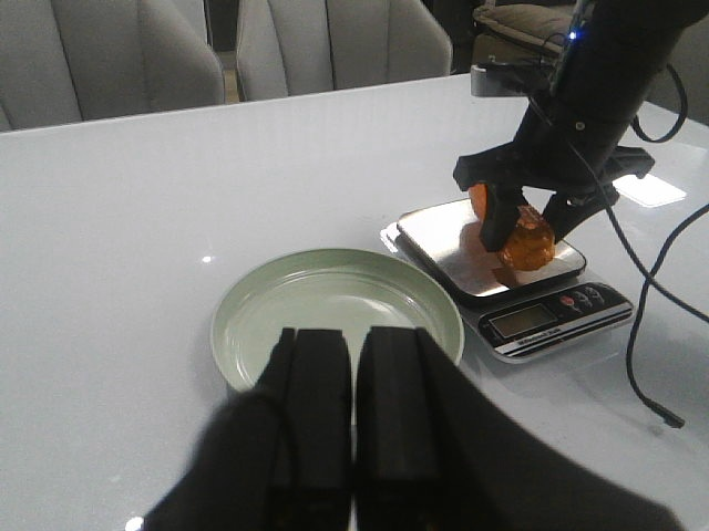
Q: What's the depth to the surface at (337,378)? Don't use digits.
A: Nine centimetres
Q: What's the depth to the surface at (331,273)? Don't use digits.
A: Fifty-one centimetres
Q: What's the depth to the surface at (27,62)? Don't use digits.
A: Ninety-five centimetres
